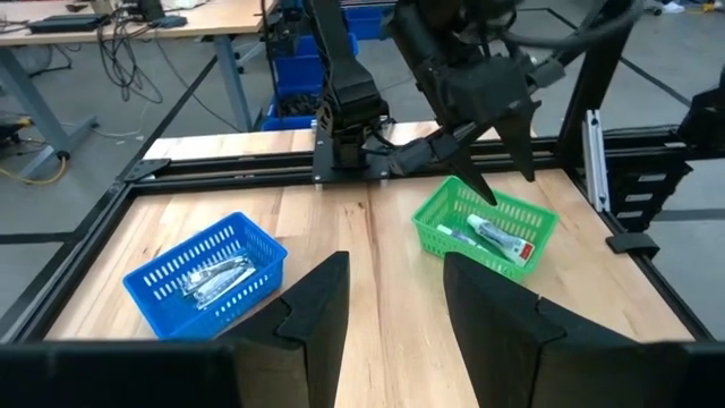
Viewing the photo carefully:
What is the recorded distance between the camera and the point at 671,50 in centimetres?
322.6

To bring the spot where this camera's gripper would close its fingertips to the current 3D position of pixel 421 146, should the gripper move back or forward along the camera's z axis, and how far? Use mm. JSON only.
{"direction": "forward", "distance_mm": 227}

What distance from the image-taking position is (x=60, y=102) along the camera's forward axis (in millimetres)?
2935

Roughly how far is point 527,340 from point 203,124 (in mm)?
2795

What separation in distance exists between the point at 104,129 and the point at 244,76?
3.636 ft

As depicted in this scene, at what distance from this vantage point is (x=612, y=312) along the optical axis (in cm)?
41.4

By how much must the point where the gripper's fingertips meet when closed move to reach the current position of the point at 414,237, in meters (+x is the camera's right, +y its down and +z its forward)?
(0.058, 0.023, 0.405)

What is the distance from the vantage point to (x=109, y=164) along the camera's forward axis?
7.360 ft

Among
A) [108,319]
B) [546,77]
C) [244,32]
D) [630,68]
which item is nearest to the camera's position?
[546,77]

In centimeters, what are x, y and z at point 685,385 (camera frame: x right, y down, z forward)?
(3.2, 1.8, 3.6)

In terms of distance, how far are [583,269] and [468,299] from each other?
0.456 metres

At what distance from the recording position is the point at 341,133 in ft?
1.829

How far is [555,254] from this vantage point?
482mm

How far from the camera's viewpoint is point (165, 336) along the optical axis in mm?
358

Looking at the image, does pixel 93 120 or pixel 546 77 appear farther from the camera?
pixel 93 120

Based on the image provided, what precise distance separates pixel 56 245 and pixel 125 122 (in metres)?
1.215

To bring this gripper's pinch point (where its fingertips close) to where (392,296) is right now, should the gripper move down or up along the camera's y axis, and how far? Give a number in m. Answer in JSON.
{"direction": "down", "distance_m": 0.088}

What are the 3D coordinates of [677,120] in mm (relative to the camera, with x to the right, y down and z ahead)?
(2002, -556, 2325)

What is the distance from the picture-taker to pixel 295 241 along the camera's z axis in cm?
51.6

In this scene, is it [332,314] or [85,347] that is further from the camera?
[332,314]

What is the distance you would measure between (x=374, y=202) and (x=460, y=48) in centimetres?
29.2

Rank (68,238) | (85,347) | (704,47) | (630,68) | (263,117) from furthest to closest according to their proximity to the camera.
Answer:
(704,47), (630,68), (263,117), (68,238), (85,347)

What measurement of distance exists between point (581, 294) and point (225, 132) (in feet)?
7.896

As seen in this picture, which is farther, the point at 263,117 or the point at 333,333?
the point at 263,117

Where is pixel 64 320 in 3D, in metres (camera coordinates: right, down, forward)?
(-0.362, 0.135, 0.435)

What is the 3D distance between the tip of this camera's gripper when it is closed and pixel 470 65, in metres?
0.264

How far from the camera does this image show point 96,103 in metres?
2.888
